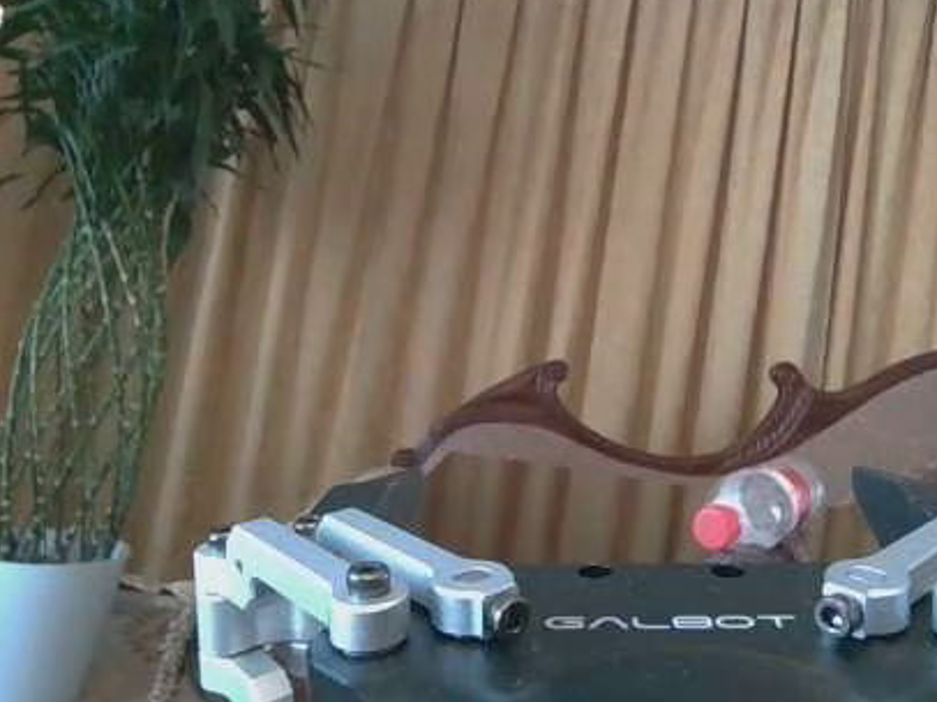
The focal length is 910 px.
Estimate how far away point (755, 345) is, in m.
2.71
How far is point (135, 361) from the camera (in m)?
2.02
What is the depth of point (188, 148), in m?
2.00
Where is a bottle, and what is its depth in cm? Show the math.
Position in the image: (760, 506)
Endpoints: (724, 480), (784, 541)
Apparent span = sqrt((784 - 724)**2 + (541 - 480)**2) = 86 px
Actual span ~ 7.1 cm
Depth = focal length * actual span / apparent span = 910 * 7.1 / 86 = 75.1 cm
